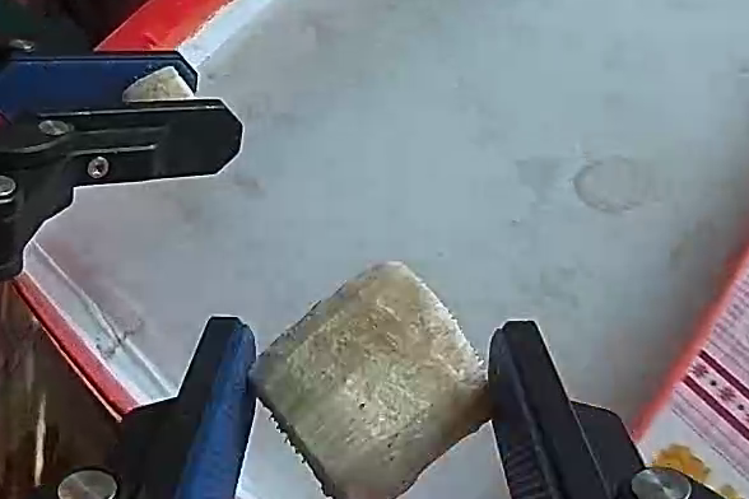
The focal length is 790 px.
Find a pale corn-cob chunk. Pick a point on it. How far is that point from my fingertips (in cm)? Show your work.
Where the fingertips would meet: pixel (373, 353), depth ≈ 12.9 cm
Pale corn-cob chunk: pixel (370, 386), depth ≈ 10.8 cm
Ahead = object depth - fingertip depth = 10.8 - 12.9 = -2.1 cm
Right of the fingertips ≈ -0.1 cm
Down from the fingertips ≈ -0.1 cm
Distance = √(ahead² + right² + down²) = √((-2.1)² + (-0.1)² + (-0.1)²) = 2.1 cm
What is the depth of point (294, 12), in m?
0.296
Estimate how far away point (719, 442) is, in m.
0.164
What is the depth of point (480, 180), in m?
0.227
